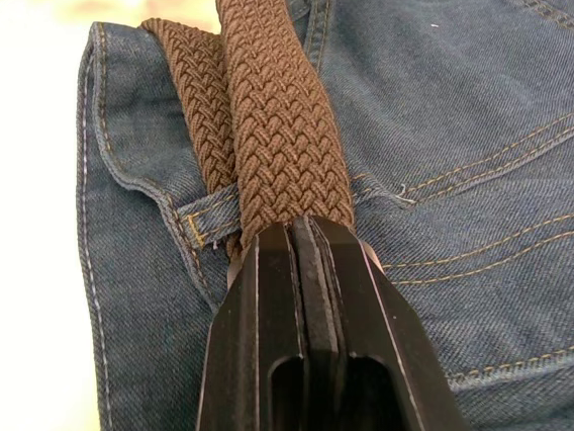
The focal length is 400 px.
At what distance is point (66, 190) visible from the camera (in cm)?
13.9

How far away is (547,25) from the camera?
0.198 metres

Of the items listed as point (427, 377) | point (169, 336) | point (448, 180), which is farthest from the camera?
point (448, 180)

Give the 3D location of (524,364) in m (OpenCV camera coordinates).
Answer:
(0.056, 0.035, 0.095)

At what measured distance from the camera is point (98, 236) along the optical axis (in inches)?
4.81

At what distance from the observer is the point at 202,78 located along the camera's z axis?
5.47 inches

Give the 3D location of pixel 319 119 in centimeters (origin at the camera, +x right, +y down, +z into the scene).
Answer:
(0.9, -2.7, 11.1)

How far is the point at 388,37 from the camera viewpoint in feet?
0.616

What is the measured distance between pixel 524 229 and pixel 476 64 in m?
0.093

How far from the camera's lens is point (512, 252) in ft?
0.384

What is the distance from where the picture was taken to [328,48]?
0.630 feet

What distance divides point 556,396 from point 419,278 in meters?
0.040

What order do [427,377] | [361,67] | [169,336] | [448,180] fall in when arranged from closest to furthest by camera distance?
1. [427,377]
2. [169,336]
3. [448,180]
4. [361,67]

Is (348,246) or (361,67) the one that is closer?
(348,246)

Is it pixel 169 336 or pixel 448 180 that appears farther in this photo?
pixel 448 180

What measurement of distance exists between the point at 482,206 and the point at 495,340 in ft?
0.150

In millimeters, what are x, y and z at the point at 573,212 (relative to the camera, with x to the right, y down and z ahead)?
(89, -1, 125)

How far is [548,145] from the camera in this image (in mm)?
151

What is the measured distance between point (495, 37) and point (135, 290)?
0.656 feet

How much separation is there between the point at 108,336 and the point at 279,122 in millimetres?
73

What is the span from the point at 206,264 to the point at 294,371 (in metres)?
0.063

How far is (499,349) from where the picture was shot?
0.098 meters

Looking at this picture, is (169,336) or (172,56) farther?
(172,56)
